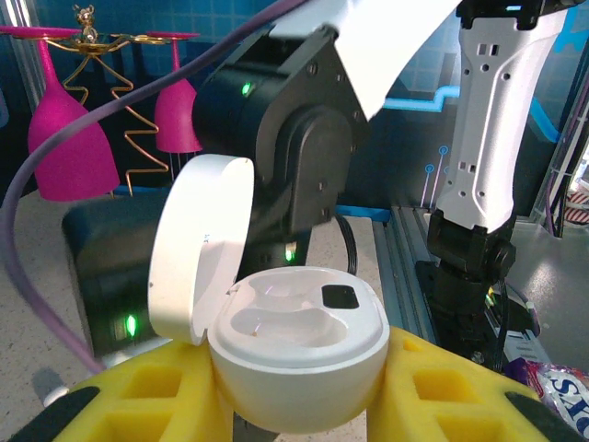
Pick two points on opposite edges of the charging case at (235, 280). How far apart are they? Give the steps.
Real size ≈ 5.5 cm
Edge pixels: (165, 206), (360, 412)
Size in pixels = √((360 − 165)² + (412 − 206)²) = 284 px
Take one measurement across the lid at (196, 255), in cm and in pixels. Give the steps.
Real size ≈ 3.9 cm
Edge pixels: (177, 339), (219, 155)
Size in pixels = √((219 − 177)² + (339 − 155)²) = 189 px
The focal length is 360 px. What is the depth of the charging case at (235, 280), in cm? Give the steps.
Distance from the camera = focal length × real size / size in pixels = 360 × 5.5 / 284 = 7.0 cm
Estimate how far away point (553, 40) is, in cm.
27.8
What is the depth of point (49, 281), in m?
0.489
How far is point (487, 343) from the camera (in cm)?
40.4
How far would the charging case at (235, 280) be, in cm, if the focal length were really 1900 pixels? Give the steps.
Distance from the camera = focal length × real size / size in pixels = 1900 × 5.5 / 284 = 36.8 cm
